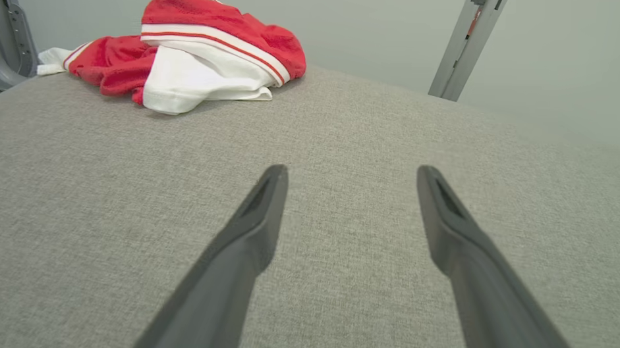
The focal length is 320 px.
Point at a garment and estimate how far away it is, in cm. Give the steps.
Location: (207, 54)
Opposite edges: (38, 74), (292, 34)
Size in the image = sqrt((292 - 38)**2 + (74 - 34)**2) = 257 px
Real size ~ 26.8 cm
Distance = focal length * real size / size in the image = 320 * 26.8 / 257 = 33.4 cm
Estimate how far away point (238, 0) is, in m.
0.67
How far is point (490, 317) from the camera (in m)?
0.06
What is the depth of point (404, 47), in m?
0.71
